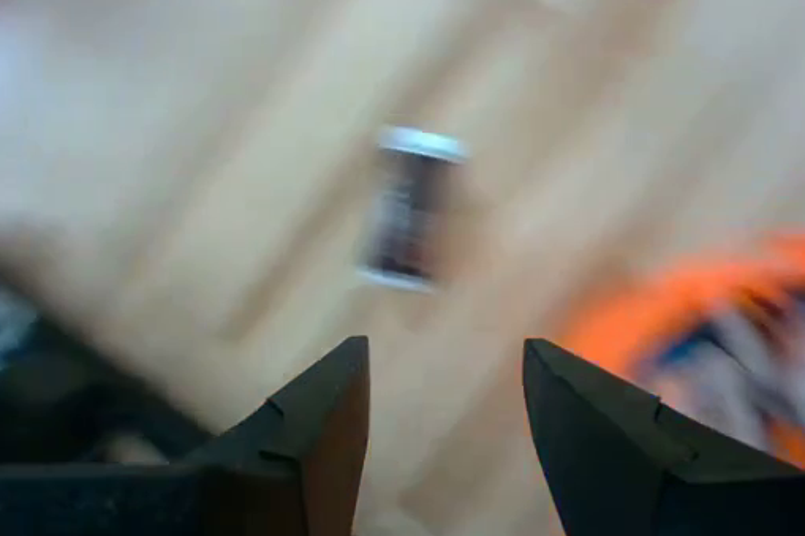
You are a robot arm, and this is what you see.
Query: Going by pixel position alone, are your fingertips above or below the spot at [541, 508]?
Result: above
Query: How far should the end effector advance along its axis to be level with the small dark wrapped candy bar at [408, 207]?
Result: 5.9 inches
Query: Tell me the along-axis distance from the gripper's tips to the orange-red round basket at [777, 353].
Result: 3.4 inches
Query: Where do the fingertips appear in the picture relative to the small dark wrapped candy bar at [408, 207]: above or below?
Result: below
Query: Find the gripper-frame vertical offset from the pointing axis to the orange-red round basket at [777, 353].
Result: down: 1.8 inches
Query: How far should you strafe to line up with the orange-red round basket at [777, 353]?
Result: right: 5.6 inches
